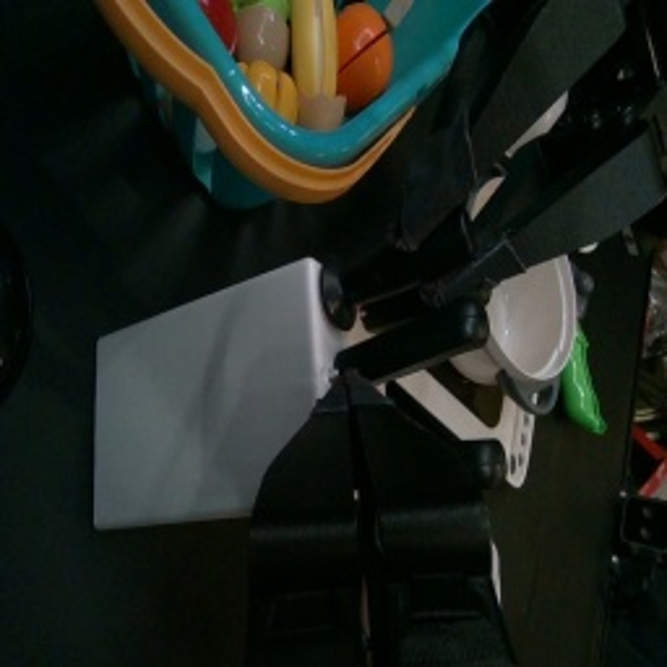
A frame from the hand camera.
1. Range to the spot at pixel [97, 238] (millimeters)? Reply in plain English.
The camera is separated from the spot at pixel [97, 238] by 237 millimeters.
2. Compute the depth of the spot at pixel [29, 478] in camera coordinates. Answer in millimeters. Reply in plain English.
From the viewpoint of this photo, the spot at pixel [29, 478] is 207 millimeters away.
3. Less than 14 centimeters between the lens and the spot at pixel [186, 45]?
no
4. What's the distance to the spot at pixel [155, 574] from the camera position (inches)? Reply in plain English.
Looking through the camera, the spot at pixel [155, 574] is about 9.1 inches away.
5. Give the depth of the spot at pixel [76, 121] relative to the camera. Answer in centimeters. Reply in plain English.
The distance from the camera to the spot at pixel [76, 121] is 24.0 centimeters.
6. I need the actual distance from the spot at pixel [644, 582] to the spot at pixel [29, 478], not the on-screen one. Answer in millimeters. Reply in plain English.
From the spot at pixel [644, 582] to the spot at pixel [29, 478] it is 618 millimeters.
